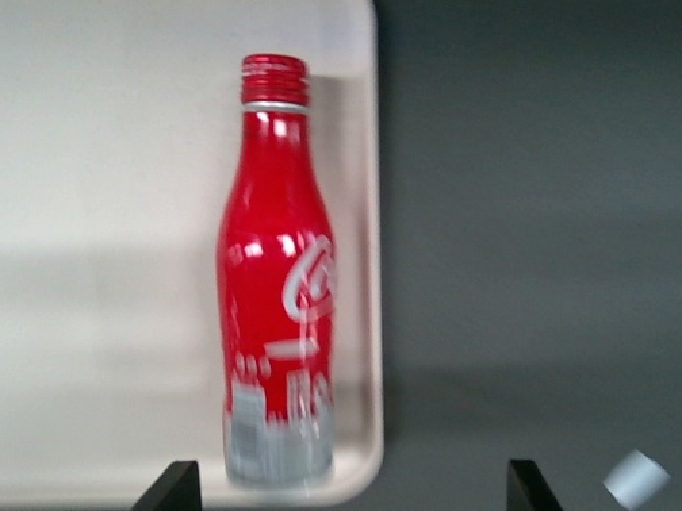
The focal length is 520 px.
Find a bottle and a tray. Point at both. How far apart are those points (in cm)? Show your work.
Bottle: pixel (274, 250), depth ≈ 21.7 cm
Tray: pixel (91, 80), depth ≈ 24.8 cm
Gap in the image plane ≈ 12.7 cm
Depth gap = 24.8 - 21.7 = 3.1 cm
Straight-line distance = √(gap in the image plane² + depth gap²) = √(12.7² + 3.1²) = 13.1 cm
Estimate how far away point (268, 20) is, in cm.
24.5
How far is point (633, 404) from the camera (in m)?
0.285
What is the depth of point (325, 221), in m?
0.231
